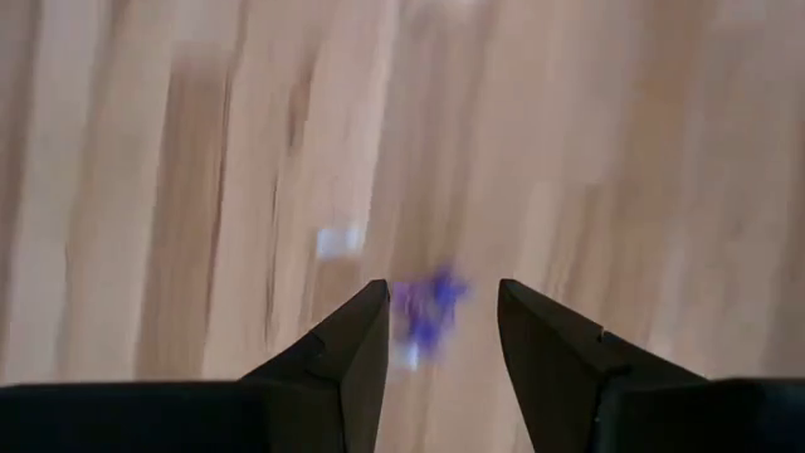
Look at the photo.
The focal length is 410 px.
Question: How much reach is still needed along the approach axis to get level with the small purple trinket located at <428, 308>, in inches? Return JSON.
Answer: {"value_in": 4.2}

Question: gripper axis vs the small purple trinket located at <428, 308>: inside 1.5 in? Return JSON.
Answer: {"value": false}

